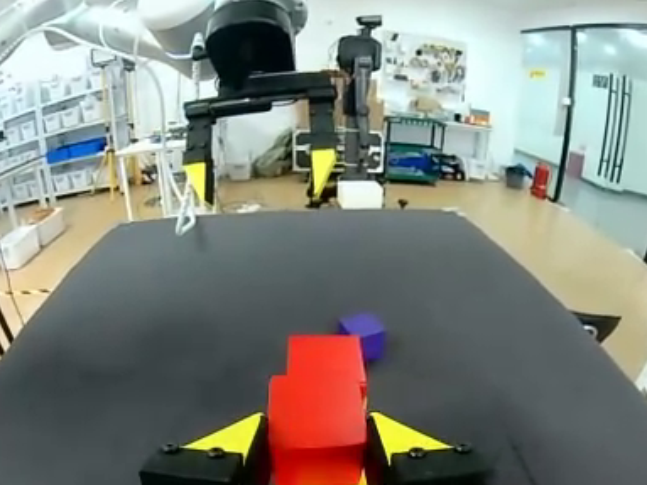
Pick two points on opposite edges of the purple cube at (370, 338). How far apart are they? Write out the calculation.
Real size ≈ 4.2 cm
Edge pixels: (351, 316), (382, 352)
Size in pixels = √((382 - 351)² + (352 - 316)²) = 48 px
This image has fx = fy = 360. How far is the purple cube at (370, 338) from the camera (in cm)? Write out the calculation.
Depth = focal length · real size / size in pixels = 360 · 4.2 / 48 = 31.5 cm
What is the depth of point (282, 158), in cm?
387.1
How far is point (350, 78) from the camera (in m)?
2.23
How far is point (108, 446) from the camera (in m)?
0.21
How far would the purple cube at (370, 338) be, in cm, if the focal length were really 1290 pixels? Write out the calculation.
Depth = focal length · real size / size in pixels = 1290 · 4.2 / 48 = 112.9 cm
